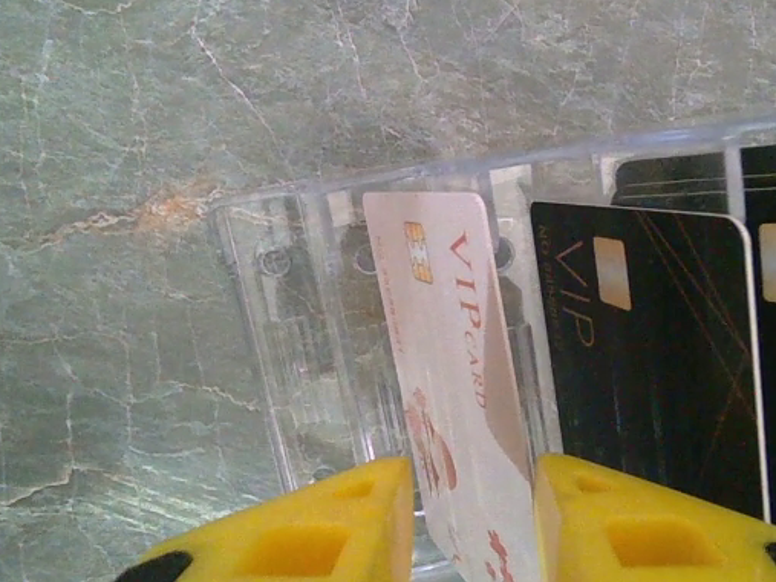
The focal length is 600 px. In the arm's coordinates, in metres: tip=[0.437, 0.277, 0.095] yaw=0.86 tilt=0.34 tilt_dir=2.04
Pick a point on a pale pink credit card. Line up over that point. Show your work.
Pale pink credit card: pixel (450, 308)
Spot straight below the gripper: (462, 444)
Error right in the picture ≈ -0.001 m
Error up in the picture ≈ 0.024 m
Picture right, in the arm's axes = (cos(yaw), sin(yaw)) = (cos(0.86), sin(0.86)) = (0.652, 0.758)
Picture up, in the arm's axes = (-sin(yaw), cos(yaw)) = (-0.758, 0.652)
Move = error right × picture right + error up × picture up = -0.001 × (0.652, 0.758) + 0.024 × (-0.758, 0.652) = (-0.019, 0.015) m
Goal = tip + move = (0.437, 0.277) + (-0.019, 0.015) = (0.418, 0.292) m
Distance to move = √((-0.019)² + 0.015²) = 0.024 m
Lined up before the move (within 0.02 m)? 0.024 ≥ 0.02, so no
